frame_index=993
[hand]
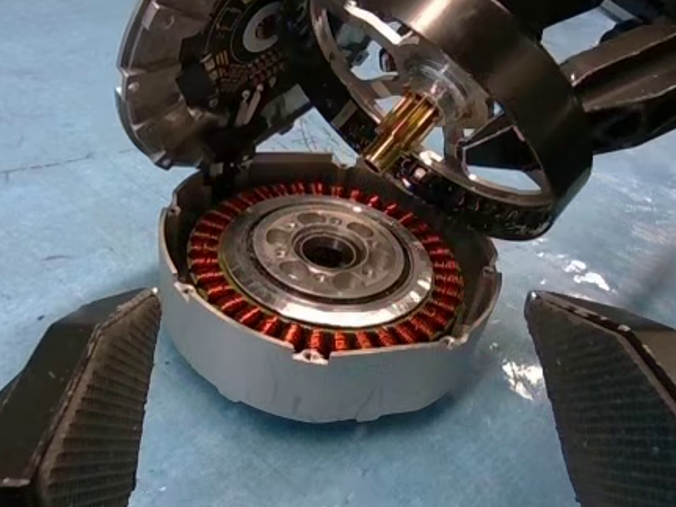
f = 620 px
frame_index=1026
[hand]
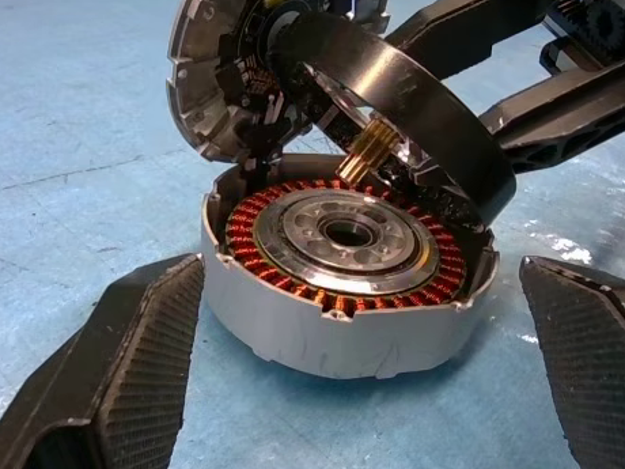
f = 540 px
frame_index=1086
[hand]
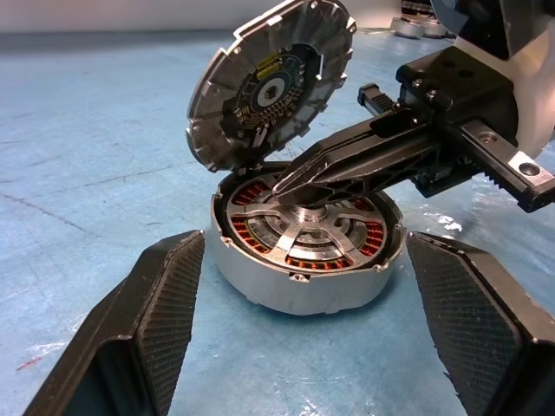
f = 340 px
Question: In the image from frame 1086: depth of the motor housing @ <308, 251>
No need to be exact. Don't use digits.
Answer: Fifteen centimetres

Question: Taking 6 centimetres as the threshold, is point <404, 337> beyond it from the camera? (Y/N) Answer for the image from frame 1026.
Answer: Y

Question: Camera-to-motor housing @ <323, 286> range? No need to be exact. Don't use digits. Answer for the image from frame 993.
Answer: Seventeen centimetres

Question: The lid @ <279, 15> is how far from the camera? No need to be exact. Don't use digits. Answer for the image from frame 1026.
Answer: Fifteen centimetres

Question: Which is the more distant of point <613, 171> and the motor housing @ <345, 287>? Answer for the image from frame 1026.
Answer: Point <613, 171>

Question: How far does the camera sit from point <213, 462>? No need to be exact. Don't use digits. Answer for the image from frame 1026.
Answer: Fourteen centimetres

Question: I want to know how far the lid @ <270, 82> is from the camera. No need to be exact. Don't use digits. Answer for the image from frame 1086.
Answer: Fifteen centimetres

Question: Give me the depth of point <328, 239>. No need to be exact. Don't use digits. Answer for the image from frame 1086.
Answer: Sixteen centimetres

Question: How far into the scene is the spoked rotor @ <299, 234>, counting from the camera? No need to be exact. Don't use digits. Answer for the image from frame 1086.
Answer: Sixteen centimetres

